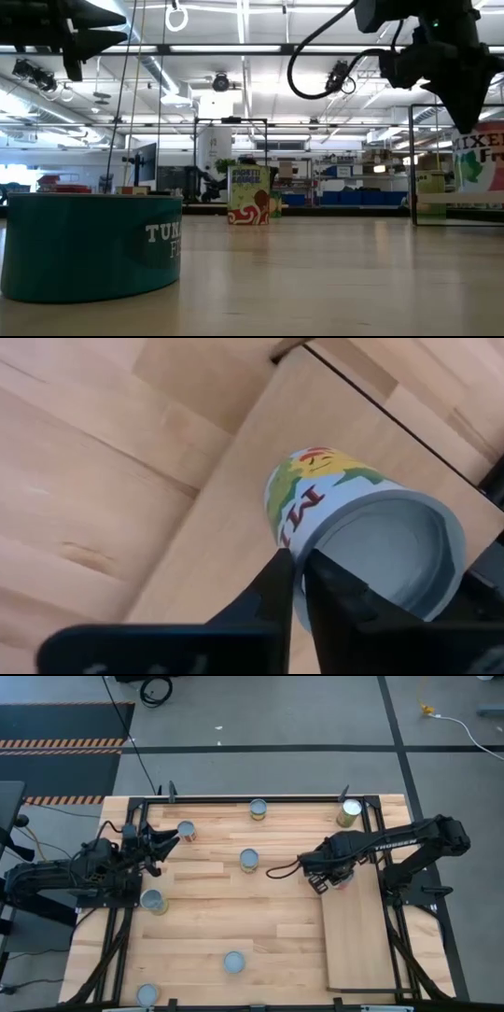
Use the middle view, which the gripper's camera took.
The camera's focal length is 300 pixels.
### Before approaching the fruit can at [368, 548], how far must I move horizontally and vertically to be lined up? Roughly is fine.
26 millimetres to the right, 0 millimetres up

### Give me the depth of the fruit can at [368, 548]. Roughly is fine.
Approx. 116 millimetres

